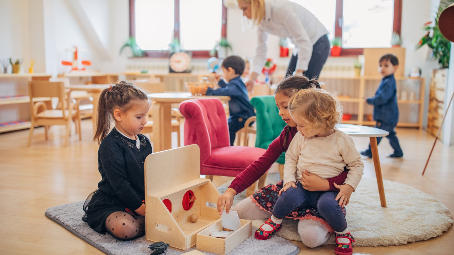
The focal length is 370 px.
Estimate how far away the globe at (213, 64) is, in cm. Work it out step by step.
Edges: (213, 57), (213, 72)
Actual size ≈ 22.3 cm
Size in pixels = 72 - 57 = 15 px
Distance = focal length * actual size / size in pixels = 370 * 22.3 / 15 = 550.1 cm
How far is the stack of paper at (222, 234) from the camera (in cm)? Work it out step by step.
Edges: (209, 232), (233, 232)
Actual size ≈ 9.6 cm
Size in pixels = 233 - 209 = 24 px
Distance = focal length * actual size / size in pixels = 370 * 9.6 / 24 = 148.0 cm
